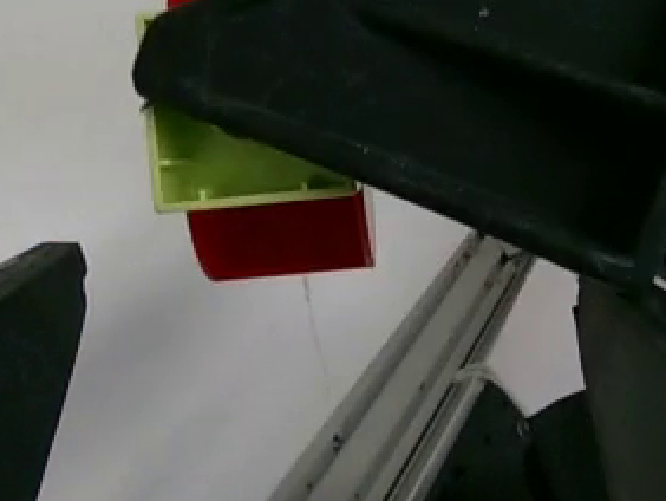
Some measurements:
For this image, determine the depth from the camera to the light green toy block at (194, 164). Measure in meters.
The light green toy block at (194, 164) sits about 0.148 m away.
